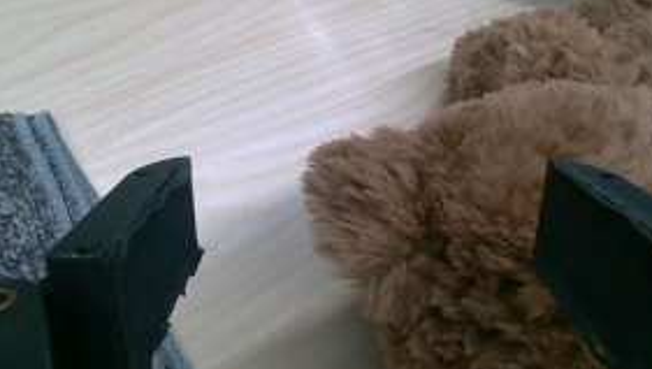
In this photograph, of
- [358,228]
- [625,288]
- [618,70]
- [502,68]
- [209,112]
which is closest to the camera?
[625,288]

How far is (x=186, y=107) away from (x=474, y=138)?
0.16 m

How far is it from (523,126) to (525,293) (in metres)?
0.04

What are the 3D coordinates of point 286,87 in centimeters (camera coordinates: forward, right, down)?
(26.4, -2.1, -5.1)

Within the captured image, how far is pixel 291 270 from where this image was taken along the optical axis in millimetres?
215

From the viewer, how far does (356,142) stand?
14.8 cm

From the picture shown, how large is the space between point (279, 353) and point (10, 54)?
188mm

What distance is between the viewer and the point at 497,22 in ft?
0.75

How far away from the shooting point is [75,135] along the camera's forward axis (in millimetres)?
223

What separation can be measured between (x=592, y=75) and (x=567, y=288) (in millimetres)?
131

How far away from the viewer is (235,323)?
0.655ft

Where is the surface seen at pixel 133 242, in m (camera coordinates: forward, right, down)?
(0.073, -0.028, 0.008)

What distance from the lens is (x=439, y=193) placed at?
129 mm

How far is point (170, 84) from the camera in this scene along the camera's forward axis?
0.812ft

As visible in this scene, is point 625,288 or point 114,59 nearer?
point 625,288

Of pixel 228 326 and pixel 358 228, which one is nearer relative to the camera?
pixel 358 228

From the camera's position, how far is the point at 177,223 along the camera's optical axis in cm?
9.2

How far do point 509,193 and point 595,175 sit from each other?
0.113 ft

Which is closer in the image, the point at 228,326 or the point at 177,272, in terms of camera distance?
the point at 177,272

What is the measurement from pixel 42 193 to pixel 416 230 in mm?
151

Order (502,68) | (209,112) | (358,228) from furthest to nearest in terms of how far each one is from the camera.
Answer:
1. (209,112)
2. (502,68)
3. (358,228)

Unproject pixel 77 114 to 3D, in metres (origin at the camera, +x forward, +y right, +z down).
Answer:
(0.228, -0.114, -0.032)

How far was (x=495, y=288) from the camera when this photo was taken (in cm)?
11.7
